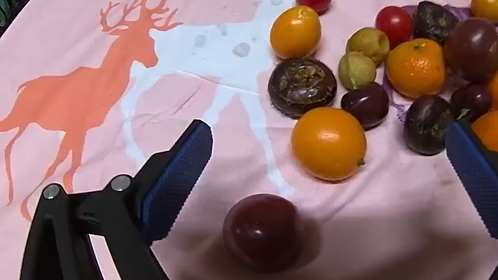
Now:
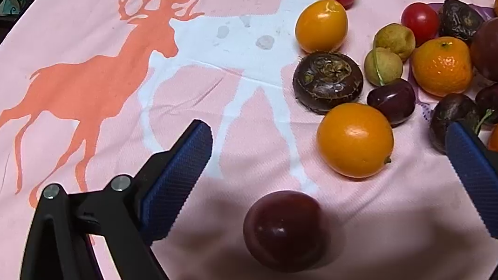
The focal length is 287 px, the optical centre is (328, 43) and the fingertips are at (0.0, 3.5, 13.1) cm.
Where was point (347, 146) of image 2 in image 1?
[319, 149]
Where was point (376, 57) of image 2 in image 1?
[348, 61]
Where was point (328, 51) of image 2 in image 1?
[301, 56]
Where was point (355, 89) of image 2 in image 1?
[328, 93]
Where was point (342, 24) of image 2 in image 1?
[315, 30]
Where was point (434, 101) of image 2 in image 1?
[408, 103]
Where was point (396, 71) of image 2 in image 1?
[369, 74]
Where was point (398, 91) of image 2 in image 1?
[370, 94]
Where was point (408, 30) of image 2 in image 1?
[382, 34]
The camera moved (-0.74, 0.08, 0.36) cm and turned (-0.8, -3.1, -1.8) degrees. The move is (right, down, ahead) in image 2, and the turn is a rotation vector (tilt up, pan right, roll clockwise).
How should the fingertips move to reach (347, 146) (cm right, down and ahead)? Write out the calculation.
In image 1: (319, 149)
Lens distortion: small
Corrected for the turn = (319, 149) rotated by (0.8, 3.1, 1.8) degrees = (331, 144)
Parallax in x = 331 − 347 = -16 px
Pixels from centre = 331 − 328 = 3 px
Depth = (focal length × move right − pixels from centre × move ahead) ÷ parallax = (287 × (-0.74) − 3 × 0.36) ÷ (-16) = (-212.38 − 1.08) ÷ (-16) = -213.46 ÷ (-16) = 13.3 cm
Right of the camera ≈ 0.9 cm
Down from the camera ≈ 5.0 cm
Offset = (right, down, depth) − fingertips = (0.9, 5.0, 13.3) − (0.0, 3.5, 13.1) = (0.9, 1.5, 0.2) cm
If I closed now, would that point be between the fingertips? maybe
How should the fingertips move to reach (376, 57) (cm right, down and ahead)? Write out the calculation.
In image 1: (348, 61)
Lens distortion: small
Corrected for the turn = (348, 61) rotated by (0.8, 3.1, 1.8) degrees = (363, 58)
Parallax in x = 363 − 376 = -13 px
Pixels from centre = 363 − 328 = 35 px
Depth = (focal length × move right − pixels from centre × move ahead) ÷ parallax = (287 × (-0.74) − 35 × 0.36) ÷ (-13) = (-212.38 − 12.6) ÷ (-13) = -224.98 ÷ (-13) = 17.3 cm
Right of the camera = (x − centre x) × depth ÷ focal length = (376 − 328) × 17.3 ÷ 287 = 2.9 cm
Down from the camera = (y − centre y) × depth ÷ focal length = (57 − 43) × 17.3 ÷ 287 = 0.8 cm
Offset = (right, down, depth) − fingertips = (2.9, 0.8, 17.3) − (0.0, 3.5, 13.1) = (2.9, -2.7, 4.2) cm
If I closed now, would that point be between the fingertips? no
